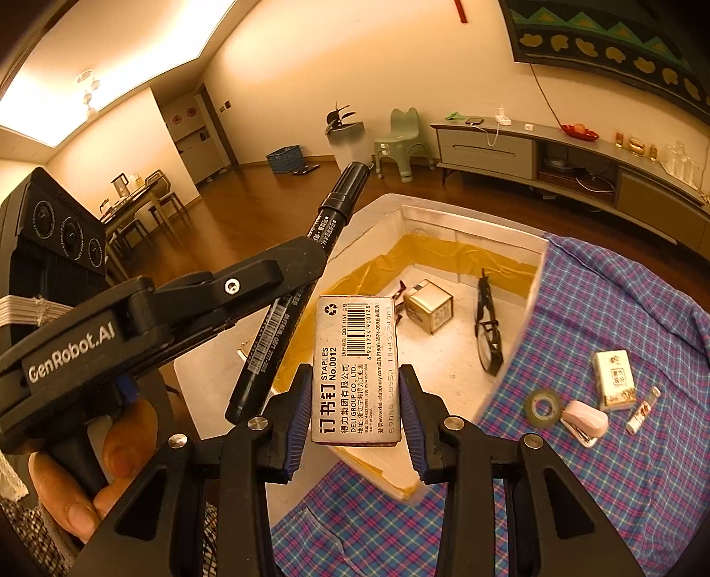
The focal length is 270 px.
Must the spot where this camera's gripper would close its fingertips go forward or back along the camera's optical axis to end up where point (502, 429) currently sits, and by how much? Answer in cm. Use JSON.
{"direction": "forward", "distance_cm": 11.5}

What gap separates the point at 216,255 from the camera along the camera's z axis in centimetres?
195.0

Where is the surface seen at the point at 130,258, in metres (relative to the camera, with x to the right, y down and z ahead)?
(-3.219, -0.620, 2.936)

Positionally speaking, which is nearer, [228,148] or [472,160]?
[472,160]

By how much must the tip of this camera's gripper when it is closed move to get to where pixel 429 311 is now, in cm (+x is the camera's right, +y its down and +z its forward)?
(9.3, -2.3, 20.6)

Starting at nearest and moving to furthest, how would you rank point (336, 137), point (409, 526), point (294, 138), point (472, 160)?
1. point (409, 526)
2. point (472, 160)
3. point (336, 137)
4. point (294, 138)

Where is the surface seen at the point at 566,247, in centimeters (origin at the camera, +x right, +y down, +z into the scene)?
(37.8, -9.6, 37.2)

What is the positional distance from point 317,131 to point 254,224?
1309mm

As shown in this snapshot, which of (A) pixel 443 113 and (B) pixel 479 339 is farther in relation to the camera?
(A) pixel 443 113

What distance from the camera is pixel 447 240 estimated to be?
0.370 metres

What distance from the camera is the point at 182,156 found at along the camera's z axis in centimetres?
377.7

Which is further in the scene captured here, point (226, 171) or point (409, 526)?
point (226, 171)

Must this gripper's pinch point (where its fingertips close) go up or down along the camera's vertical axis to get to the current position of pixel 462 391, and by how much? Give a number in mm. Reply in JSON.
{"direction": "down", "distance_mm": 68}

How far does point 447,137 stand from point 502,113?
1.338 feet

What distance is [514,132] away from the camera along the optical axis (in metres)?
1.016

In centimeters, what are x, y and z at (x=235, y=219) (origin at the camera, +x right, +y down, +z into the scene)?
(-112.8, -78.0, 236.3)

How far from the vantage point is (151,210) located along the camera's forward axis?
290.9 cm

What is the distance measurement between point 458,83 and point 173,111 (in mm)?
4981

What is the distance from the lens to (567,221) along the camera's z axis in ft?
3.634

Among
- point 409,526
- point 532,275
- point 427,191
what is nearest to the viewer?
point 409,526

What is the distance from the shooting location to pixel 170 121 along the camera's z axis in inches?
132.35

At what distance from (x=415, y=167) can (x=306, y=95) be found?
1.423 metres

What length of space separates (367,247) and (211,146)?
541.8 cm

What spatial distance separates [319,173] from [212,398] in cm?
261.2

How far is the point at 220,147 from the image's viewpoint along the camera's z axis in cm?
415.2

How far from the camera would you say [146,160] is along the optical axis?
267.4 centimetres

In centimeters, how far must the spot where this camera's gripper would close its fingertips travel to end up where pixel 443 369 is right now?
22.0
